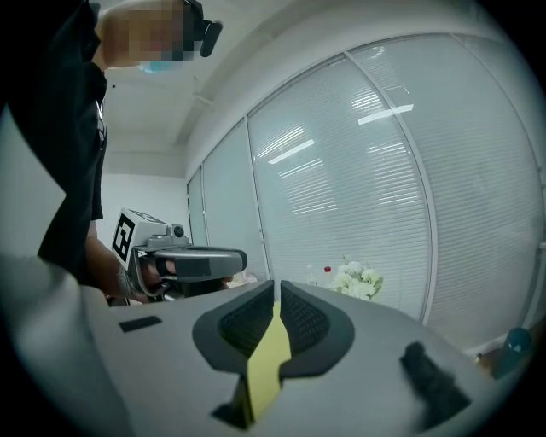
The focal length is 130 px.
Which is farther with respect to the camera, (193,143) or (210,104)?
(193,143)

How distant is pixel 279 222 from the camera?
97.3 cm

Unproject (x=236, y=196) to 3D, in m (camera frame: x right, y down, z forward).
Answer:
(-0.386, -0.209, 1.262)

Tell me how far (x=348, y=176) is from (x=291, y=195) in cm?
39.6

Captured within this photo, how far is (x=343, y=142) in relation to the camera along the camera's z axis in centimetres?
64.5

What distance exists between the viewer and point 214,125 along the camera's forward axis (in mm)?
1596

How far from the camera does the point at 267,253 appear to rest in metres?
1.060

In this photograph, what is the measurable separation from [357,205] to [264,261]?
0.824 metres

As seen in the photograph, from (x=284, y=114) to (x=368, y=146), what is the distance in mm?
699

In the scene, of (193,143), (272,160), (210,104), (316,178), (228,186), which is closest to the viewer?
(316,178)

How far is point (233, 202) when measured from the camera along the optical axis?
130.5 centimetres

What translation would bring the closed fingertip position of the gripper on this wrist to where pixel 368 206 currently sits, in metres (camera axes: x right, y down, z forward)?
(0.507, -0.109, 0.493)

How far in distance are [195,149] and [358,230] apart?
2791 millimetres

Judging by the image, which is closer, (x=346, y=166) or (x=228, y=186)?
(x=346, y=166)

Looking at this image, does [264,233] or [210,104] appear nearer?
[264,233]

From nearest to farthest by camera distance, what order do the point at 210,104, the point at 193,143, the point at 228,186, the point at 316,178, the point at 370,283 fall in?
the point at 370,283
the point at 316,178
the point at 228,186
the point at 210,104
the point at 193,143

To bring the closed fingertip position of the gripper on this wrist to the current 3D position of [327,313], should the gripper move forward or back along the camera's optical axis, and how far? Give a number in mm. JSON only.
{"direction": "back", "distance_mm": 51}

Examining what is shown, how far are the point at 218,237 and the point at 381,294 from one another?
166.7 centimetres

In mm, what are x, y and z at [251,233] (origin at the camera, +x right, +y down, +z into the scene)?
(-214, 147, 1149)

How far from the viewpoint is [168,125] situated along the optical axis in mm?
1864

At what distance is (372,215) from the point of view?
1.930ft

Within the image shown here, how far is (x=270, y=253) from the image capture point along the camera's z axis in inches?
41.15

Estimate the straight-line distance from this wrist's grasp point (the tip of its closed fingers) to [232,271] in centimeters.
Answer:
5.0

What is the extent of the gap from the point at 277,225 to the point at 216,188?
40.88 inches

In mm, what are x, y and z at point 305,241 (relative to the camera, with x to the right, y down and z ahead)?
(210, 167, 847)

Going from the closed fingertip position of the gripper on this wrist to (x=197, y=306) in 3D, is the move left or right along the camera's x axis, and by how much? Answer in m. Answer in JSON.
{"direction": "left", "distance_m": 0.036}

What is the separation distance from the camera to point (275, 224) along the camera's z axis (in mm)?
993
